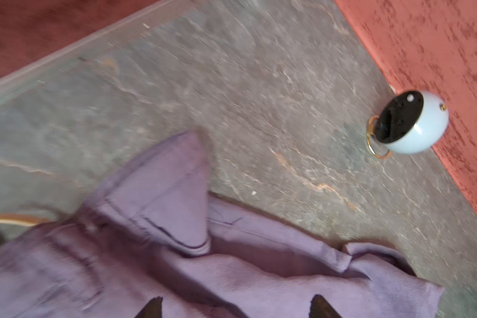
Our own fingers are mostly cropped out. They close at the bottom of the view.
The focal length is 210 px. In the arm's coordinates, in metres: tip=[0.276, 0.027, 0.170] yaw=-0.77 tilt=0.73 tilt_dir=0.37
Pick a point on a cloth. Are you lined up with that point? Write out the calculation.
Cloth: pixel (151, 239)
Where the gripper would land, going straight down: (188, 264)
Offset right in the image: about -0.036 m
Offset up in the image: about 0.023 m
Image right, in the arm's axes = (cos(yaw), sin(yaw)) = (cos(-0.77), sin(-0.77)) = (0.718, -0.696)
Image up, in the arm's axes = (-sin(yaw), cos(yaw)) = (0.696, 0.718)
Move = offset right * image right + offset up * image up = -0.036 * (0.718, -0.696) + 0.023 * (0.696, 0.718) = (-0.010, 0.042) m
Target = tip + move = (0.276, 0.027) + (-0.010, 0.042) = (0.266, 0.069) m
Length of the move = sqrt((-0.010)^2 + 0.042^2) = 0.043 m
Lined up (within 0.02 m)? 0.043 >= 0.02, so no
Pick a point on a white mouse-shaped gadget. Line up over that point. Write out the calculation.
White mouse-shaped gadget: pixel (410, 125)
Where the gripper would land, going straight down: (188, 264)
Offset right in the image: about 0.301 m
Offset up in the image: about 0.169 m
Image right, in the arm's axes = (cos(yaw), sin(yaw)) = (cos(-0.77), sin(-0.77)) = (0.718, -0.696)
Image up, in the arm's axes = (-sin(yaw), cos(yaw)) = (0.696, 0.718)
Move = offset right * image right + offset up * image up = 0.301 * (0.718, -0.696) + 0.169 * (0.696, 0.718) = (0.334, -0.088) m
Target = tip + move = (0.276, 0.027) + (0.334, -0.088) = (0.610, -0.061) m
Length of the move = sqrt(0.334^2 + (-0.088)^2) = 0.345 m
Lined up already (within 0.02 m)? 0.345 >= 0.02, so no
